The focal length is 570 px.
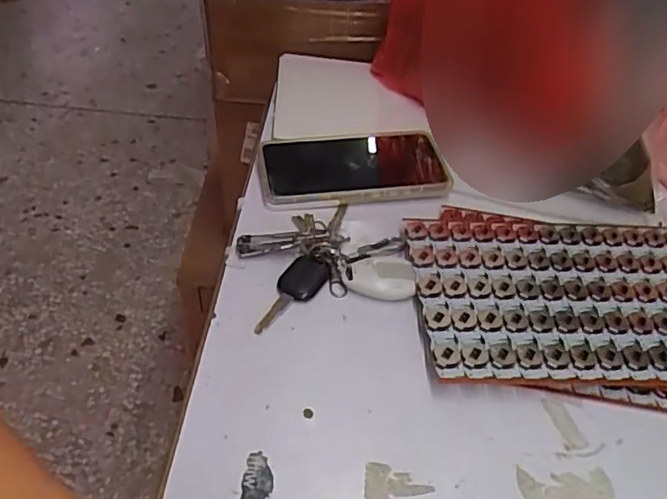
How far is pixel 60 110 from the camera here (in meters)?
2.003

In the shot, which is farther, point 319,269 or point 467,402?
point 319,269

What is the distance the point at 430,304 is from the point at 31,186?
64.36 inches

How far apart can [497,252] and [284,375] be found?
0.627 ft

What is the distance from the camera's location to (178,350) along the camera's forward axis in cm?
129.7

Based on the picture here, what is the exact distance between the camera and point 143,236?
5.182ft

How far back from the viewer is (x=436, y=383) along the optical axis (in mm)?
362

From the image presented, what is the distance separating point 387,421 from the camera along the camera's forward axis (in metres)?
0.343

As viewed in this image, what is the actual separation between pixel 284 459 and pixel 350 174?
0.258 metres

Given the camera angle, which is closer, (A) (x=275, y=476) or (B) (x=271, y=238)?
(A) (x=275, y=476)

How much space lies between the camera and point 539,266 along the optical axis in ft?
1.409

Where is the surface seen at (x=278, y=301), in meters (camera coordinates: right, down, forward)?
(-0.039, 0.037, 0.403)

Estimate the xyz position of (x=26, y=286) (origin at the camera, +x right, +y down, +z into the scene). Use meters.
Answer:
(-0.746, 0.091, 1.390)

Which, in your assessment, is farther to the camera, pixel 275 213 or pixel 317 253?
pixel 275 213

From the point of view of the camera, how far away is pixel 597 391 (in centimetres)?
36.9

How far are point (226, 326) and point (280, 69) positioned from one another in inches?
14.06

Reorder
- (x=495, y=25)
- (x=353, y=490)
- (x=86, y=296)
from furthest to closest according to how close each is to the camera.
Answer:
(x=86, y=296) → (x=495, y=25) → (x=353, y=490)

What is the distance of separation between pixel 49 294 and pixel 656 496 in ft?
4.460

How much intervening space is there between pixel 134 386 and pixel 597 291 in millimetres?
1046

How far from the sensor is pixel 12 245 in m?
1.520

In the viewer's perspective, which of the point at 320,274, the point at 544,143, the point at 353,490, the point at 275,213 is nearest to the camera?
the point at 353,490

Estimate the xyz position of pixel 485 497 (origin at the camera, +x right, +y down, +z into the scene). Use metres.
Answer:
(0.084, 0.137, 0.315)

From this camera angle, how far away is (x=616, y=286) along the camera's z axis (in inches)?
16.62
